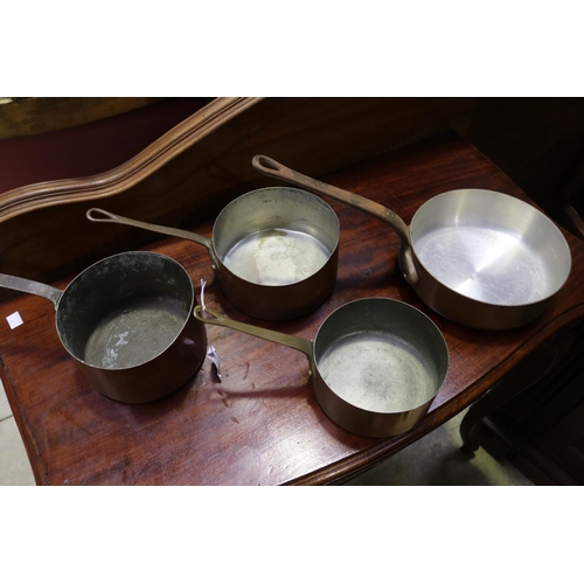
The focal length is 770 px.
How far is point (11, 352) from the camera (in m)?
0.963
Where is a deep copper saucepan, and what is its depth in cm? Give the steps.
Pixel: (266, 250)
Endpoints: (89, 213), (336, 266)
Span in the image = √((336 - 89)² + (266 - 213)²) = 253 px
Physical span ≈ 33.8 cm
Distance from the camera = focal length · physical span / span in the image = 770 · 33.8 / 253 = 102.9 cm
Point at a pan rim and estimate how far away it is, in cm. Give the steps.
Pixel: (95, 266)
Endpoints: (67, 350), (183, 268)
Span in the image = √((183 - 67)² + (350 - 268)²) = 142 px
Physical span ≈ 17.7 cm
Distance from the camera = focal length · physical span / span in the image = 770 · 17.7 / 142 = 96.0 cm
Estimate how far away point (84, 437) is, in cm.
89.7
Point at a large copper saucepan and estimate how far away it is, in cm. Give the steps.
Pixel: (467, 251)
Endpoints: (252, 162), (561, 286)
Span in the image = √((561 - 252)² + (286 - 162)²) = 333 px
Physical span ≈ 44.3 cm
Distance from the camera = focal length · physical span / span in the image = 770 · 44.3 / 333 = 102.4 cm
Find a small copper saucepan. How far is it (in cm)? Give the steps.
Pixel: (367, 363)
Endpoints: (194, 312), (442, 384)
Span in the image = √((442 - 194)² + (384 - 312)²) = 258 px
Physical span ≈ 31.5 cm
Distance from the camera = focal length · physical span / span in the image = 770 · 31.5 / 258 = 94.0 cm
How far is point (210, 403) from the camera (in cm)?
91.9
